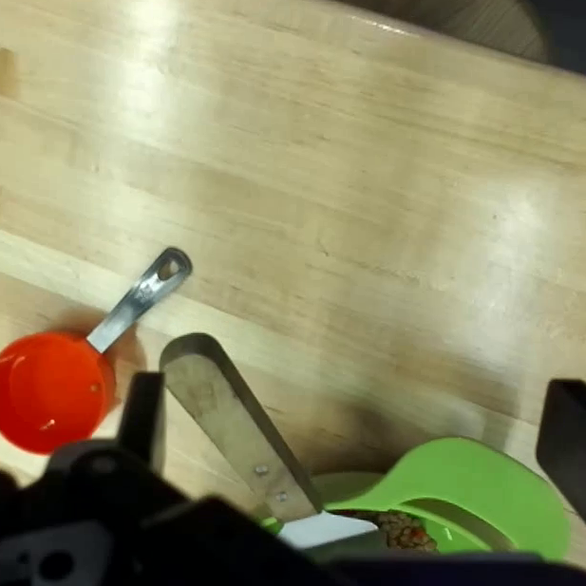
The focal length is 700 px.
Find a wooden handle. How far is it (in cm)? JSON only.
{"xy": [205, 382], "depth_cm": 28.0}
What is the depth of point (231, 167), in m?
0.395
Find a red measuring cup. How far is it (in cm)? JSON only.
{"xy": [49, 384], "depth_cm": 45.1}
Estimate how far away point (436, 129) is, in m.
0.365
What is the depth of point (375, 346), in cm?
40.2
